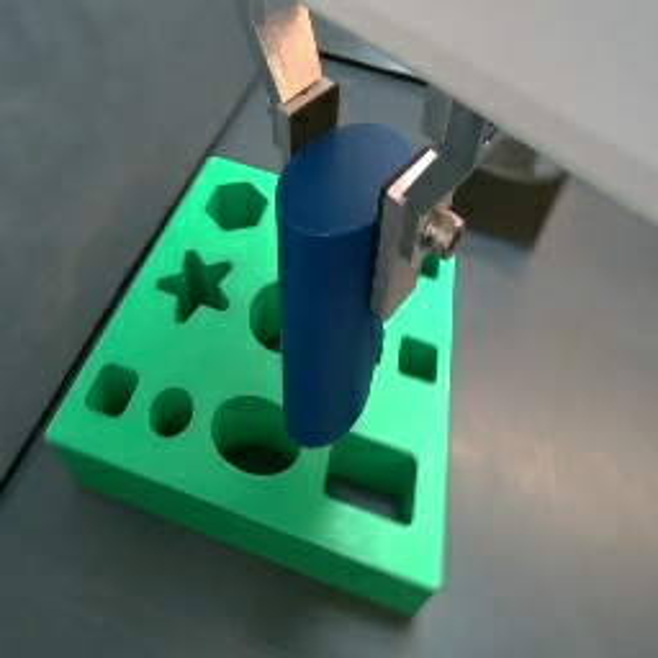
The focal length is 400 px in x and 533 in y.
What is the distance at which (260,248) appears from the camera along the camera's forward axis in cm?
32.5

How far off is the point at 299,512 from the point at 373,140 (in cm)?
15.5

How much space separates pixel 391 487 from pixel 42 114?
34.6cm

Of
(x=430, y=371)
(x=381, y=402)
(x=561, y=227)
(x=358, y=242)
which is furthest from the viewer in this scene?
(x=561, y=227)

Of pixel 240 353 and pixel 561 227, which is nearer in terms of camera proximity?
pixel 240 353

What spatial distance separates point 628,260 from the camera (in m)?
0.442

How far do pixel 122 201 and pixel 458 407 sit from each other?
0.326 m

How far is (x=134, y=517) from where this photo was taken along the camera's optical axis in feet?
0.865

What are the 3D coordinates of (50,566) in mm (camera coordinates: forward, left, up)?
(245, 167, -109)

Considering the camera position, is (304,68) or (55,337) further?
(55,337)

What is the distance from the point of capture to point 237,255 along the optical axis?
0.319 meters

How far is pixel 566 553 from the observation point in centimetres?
27.8

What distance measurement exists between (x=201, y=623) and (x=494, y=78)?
257 millimetres

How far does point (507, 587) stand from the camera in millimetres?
264

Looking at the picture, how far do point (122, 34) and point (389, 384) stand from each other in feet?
1.193

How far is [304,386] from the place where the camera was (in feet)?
0.531

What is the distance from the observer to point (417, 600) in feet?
0.747

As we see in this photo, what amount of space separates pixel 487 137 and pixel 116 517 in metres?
0.272

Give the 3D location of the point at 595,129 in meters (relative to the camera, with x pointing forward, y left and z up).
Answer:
(0.058, -0.040, 0.022)

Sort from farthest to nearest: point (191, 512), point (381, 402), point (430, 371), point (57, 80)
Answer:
point (57, 80)
point (430, 371)
point (381, 402)
point (191, 512)

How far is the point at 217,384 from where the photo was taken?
26.0cm

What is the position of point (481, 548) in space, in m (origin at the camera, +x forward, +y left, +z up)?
(0.275, -0.111, -0.112)

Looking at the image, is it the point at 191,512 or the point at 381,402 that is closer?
the point at 191,512
